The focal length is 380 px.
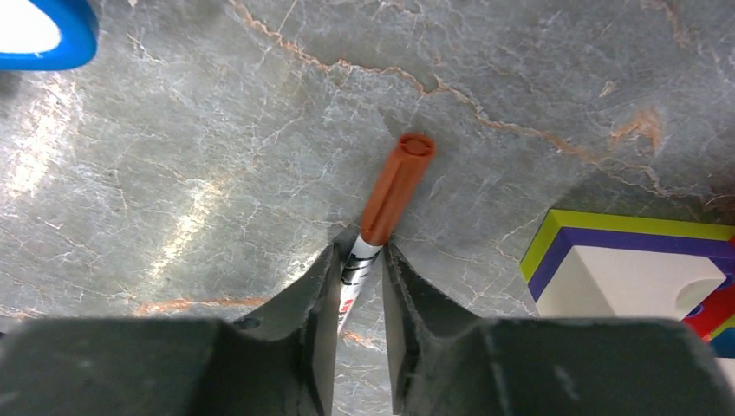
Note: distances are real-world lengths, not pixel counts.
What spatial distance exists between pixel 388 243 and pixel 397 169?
0.034m

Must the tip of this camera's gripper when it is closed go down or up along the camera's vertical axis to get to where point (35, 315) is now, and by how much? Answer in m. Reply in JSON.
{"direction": "down", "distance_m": 0.034}

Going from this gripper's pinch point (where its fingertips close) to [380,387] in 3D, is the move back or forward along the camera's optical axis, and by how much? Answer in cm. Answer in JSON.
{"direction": "forward", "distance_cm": 7.6}

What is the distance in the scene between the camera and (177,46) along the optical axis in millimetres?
102

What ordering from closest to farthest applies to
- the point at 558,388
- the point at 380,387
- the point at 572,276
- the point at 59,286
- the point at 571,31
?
the point at 558,388, the point at 571,31, the point at 572,276, the point at 59,286, the point at 380,387

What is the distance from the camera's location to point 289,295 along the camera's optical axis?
9.0 cm

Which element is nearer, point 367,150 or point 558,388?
point 558,388

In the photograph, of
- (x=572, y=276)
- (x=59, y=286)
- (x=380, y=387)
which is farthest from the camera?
(x=380, y=387)

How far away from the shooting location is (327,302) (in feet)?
0.283

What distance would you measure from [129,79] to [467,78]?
3.86 inches

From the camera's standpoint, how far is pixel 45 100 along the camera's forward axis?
112 mm

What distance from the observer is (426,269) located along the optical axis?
0.159 metres

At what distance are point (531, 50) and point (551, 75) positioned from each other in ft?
0.034

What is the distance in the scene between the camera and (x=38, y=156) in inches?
4.87

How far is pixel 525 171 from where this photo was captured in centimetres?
12.8

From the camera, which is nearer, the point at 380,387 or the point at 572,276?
the point at 572,276

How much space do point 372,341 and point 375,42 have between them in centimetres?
14.6

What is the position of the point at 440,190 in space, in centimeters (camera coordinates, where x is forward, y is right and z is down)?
(13.3, 2.7, -0.7)

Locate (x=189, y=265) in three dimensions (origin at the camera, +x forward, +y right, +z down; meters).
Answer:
(0.157, -0.074, 0.024)

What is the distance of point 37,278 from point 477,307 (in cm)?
19.6

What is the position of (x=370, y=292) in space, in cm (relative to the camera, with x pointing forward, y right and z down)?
(16.8, 0.2, 3.7)

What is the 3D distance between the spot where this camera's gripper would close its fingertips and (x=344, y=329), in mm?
57

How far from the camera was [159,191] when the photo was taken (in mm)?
133

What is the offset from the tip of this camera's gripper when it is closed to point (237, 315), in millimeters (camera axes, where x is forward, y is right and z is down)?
(29, -60, 34)

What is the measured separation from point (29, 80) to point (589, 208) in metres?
0.187

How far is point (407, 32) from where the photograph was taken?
100 mm

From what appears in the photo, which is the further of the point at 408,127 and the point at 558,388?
the point at 408,127
